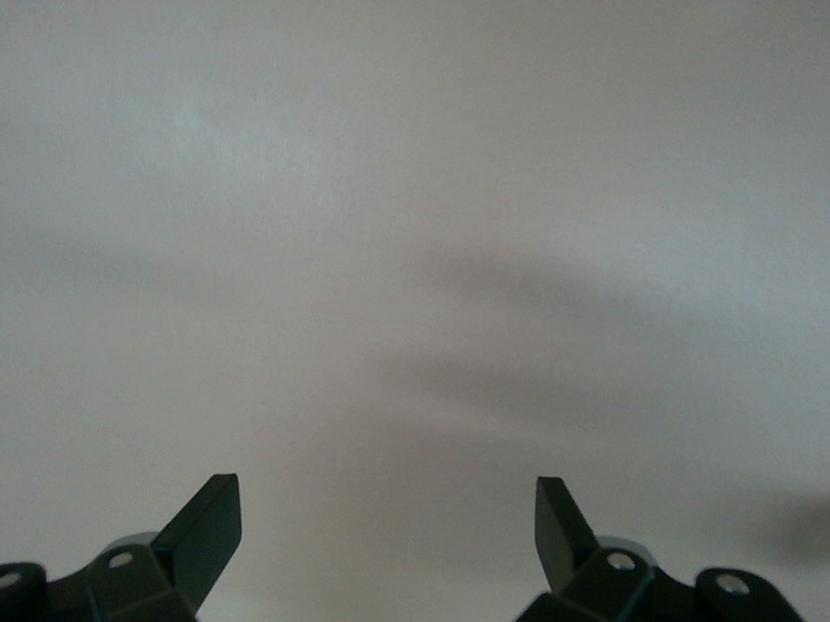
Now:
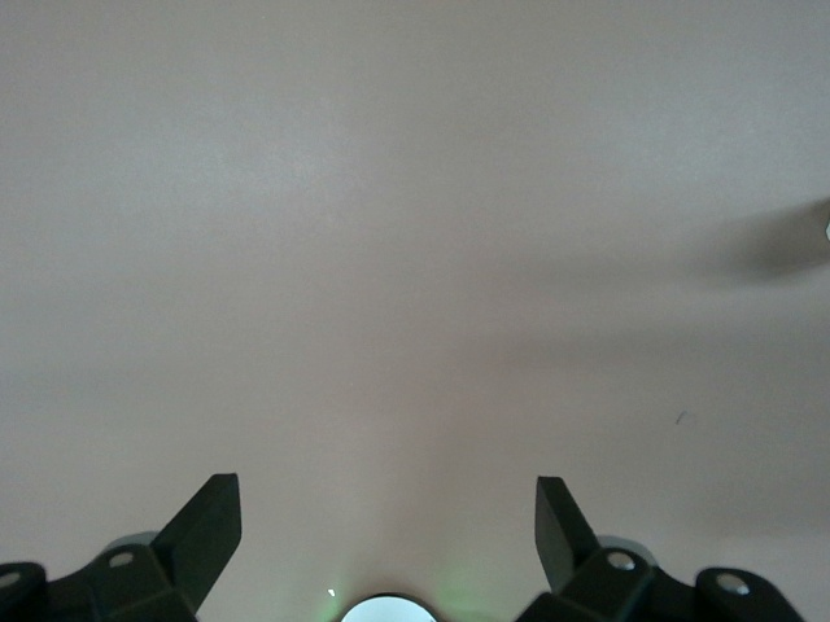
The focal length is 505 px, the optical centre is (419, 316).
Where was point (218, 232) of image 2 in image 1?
[127, 318]
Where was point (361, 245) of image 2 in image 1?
[316, 392]
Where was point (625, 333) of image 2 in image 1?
hidden
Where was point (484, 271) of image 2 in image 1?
[461, 467]
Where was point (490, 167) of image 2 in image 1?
[510, 349]
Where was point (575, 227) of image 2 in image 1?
[587, 447]
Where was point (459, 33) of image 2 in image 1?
[527, 175]
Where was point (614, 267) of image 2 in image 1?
[615, 504]
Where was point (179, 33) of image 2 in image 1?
[151, 43]
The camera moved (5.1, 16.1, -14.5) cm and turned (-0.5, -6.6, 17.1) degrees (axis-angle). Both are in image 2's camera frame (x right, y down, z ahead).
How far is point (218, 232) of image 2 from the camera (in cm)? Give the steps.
Same point in image 1: (127, 318)
Lens distortion: small
Corrected for the turn = (127, 318) rotated by (0.5, 6.6, -17.1) degrees = (211, 386)
Parallax in y = 386 - 232 = 154 px
Pixels from centre = 386 - 316 = 70 px
Depth = (focal length * move down - pixels from centre * move ahead) / parallax = (505 * 16.1 - 70 * (-14.5)) / 154 = (8130.5 - (-1015)) / 154 = 9145.5 / 154 = 59.4 cm
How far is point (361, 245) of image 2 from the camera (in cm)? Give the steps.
Same point in image 1: (316, 392)
Lens distortion: small
Corrected for the turn = (316, 392) rotated by (0.5, 6.6, -17.1) degrees = (400, 405)
Parallax in y = 405 - 245 = 160 px
Pixels from centre = 405 - 316 = 89 px
Depth = (focal length * move down - pixels from centre * move ahead) / parallax = (505 * 16.1 - 89 * (-14.5)) / 160 = (8130.5 - (-1290.5)) / 160 = 9421 / 160 = 58.9 cm
